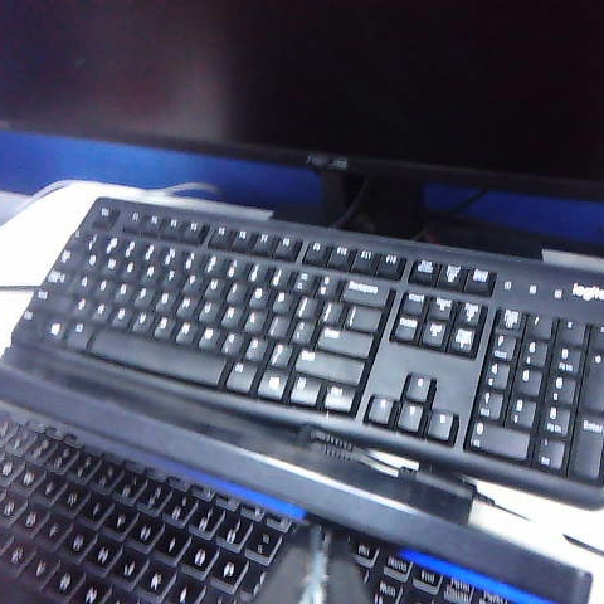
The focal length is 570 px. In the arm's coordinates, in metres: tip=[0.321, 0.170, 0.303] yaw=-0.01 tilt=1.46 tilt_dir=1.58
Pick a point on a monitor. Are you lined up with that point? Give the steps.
Monitor: at (380, 74)
Spot straight below the gripper: below the picture
Gap right in the picture ≈ 0.005 m
Gap up in the picture ≈ 0.259 m
Picture right, in the arm's axes = (cos(yaw), sin(yaw)) = (cos(-0.01), sin(-0.01)) = (1.000, -0.010)
Picture up, in the arm's axes = (-sin(yaw), cos(yaw)) = (0.010, 1.000)
Move = gap right × picture right + gap up × picture up = 0.005 × (1.000, -0.010) + 0.259 × (0.010, 1.000) = (0.008, 0.259) m
Target = tip + move = (0.321, 0.170) + (0.008, 0.259) = (0.329, 0.429) m
Length of the move = √(0.008² + 0.259²) = 0.259 m
Lined up (within 0.02 m)? 0.259 ≥ 0.02, so no
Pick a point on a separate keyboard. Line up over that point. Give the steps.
Separate keyboard: at (344, 340)
Spot straight below the gripper: below the picture
Gap right in the picture ≈ -0.033 m
Gap up in the picture ≈ 0.233 m
Picture right, in the arm's axes = (cos(yaw), sin(yaw)) = (cos(-0.01), sin(-0.01)) = (1.000, -0.010)
Picture up, in the arm's axes = (-sin(yaw), cos(yaw)) = (0.010, 1.000)
Move = gap right × picture right + gap up × picture up = -0.033 × (1.000, -0.010) + 0.233 × (0.010, 1.000) = (-0.031, 0.233) m
Target = tip + move = (0.321, 0.170) + (-0.031, 0.233) = (0.290, 0.403) m
Length of the move = √((-0.031)² + 0.233²) = 0.235 m
Already lined up (within 0.02 m)? 0.235 ≥ 0.02, so no
